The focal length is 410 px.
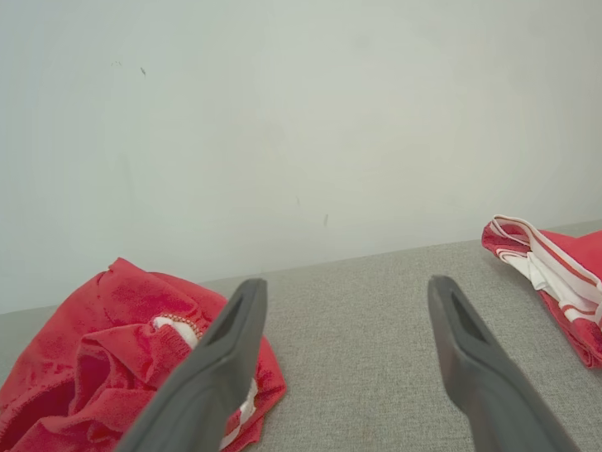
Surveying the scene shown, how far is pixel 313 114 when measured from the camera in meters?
0.553

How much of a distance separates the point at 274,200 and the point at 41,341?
372 millimetres

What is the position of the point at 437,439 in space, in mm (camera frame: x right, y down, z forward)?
(71, 112, 193)

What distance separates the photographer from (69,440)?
7.85 inches

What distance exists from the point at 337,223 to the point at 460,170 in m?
0.184

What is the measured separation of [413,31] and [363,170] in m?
0.173

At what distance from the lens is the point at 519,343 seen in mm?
238

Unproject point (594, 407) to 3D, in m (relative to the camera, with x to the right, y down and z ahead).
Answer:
(0.153, 0.094, 0.181)

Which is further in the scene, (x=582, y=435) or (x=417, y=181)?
(x=417, y=181)

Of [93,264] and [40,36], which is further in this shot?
[93,264]

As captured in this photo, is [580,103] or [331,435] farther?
[580,103]

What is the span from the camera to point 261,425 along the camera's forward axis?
0.238 meters

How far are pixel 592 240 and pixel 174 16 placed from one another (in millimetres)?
531

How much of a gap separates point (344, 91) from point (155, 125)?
262 millimetres

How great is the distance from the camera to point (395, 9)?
494 mm

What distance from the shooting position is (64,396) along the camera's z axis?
23.6cm

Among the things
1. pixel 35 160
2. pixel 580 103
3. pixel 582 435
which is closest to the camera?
pixel 582 435

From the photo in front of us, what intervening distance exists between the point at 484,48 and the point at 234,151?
13.59 inches

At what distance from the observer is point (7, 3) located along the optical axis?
0.600 metres

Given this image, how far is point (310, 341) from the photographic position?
302 mm

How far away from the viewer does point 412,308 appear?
0.308 m

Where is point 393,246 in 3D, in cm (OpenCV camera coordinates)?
(13.6, 2.9, 58.5)

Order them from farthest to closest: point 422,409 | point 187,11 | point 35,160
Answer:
point 35,160 > point 187,11 > point 422,409
